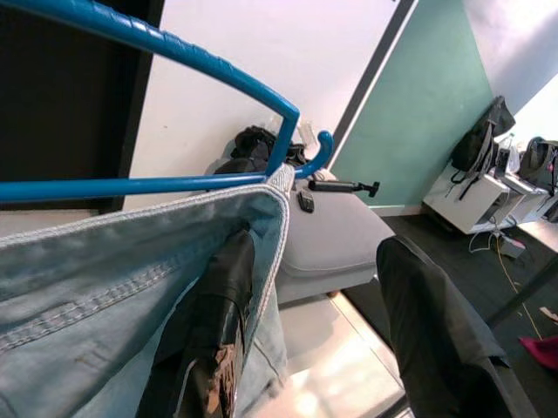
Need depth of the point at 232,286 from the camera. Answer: 75 millimetres.
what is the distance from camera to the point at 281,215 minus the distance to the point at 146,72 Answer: -785 millimetres.
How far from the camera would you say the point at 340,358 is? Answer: 1105 millimetres.
